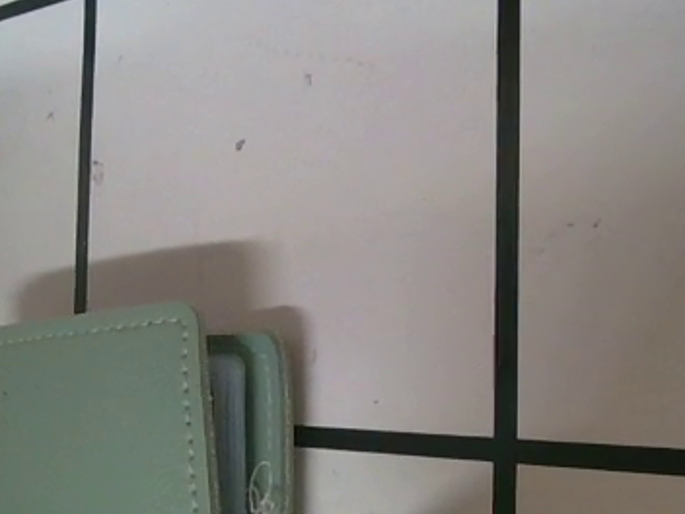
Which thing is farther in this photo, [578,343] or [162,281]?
[162,281]

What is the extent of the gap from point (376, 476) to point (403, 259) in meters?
0.038

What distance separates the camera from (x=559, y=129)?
125 millimetres

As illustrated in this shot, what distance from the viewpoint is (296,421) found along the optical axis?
143 mm

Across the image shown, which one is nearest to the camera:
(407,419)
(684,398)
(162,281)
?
(684,398)

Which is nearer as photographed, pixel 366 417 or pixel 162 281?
pixel 366 417

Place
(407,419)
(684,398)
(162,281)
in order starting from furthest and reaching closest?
(162,281) → (407,419) → (684,398)

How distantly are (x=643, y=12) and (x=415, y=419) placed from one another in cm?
7.4

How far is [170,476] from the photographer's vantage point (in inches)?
5.15

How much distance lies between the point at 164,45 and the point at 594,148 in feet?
0.316

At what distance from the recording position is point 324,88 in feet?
0.489

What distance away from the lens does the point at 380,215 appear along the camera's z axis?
139 mm

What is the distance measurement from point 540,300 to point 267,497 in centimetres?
6.0

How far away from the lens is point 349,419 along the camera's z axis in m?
0.137

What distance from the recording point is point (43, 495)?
146 millimetres

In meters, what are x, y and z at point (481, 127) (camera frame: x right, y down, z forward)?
(0.024, -0.022, 0.132)

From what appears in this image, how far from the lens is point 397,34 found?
0.467 ft

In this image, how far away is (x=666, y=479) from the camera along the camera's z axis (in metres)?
0.109

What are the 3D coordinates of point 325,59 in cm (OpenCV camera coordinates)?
(-0.3, -3.7, 15.0)

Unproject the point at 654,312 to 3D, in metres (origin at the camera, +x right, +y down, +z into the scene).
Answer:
(0.047, 0.008, 0.114)

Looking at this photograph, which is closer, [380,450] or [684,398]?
[684,398]

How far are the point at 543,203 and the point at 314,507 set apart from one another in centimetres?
6.8
